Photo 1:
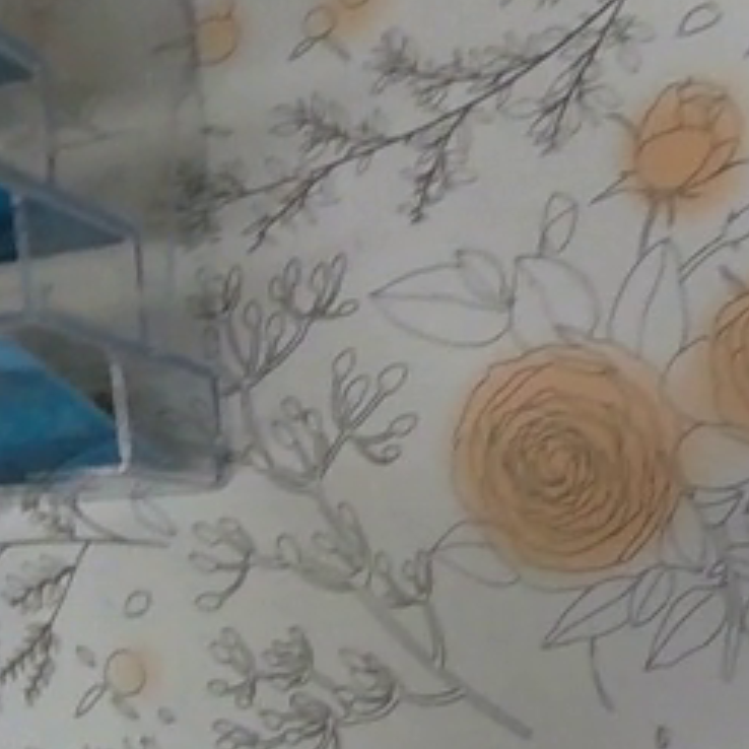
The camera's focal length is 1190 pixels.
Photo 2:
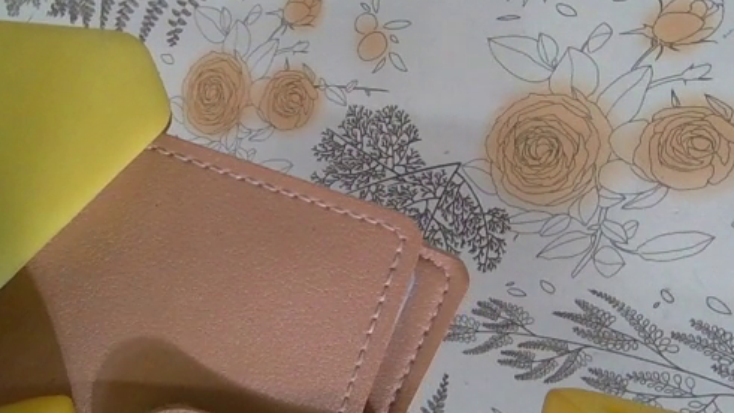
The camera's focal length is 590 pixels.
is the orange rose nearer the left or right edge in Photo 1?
right

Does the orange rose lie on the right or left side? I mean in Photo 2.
right

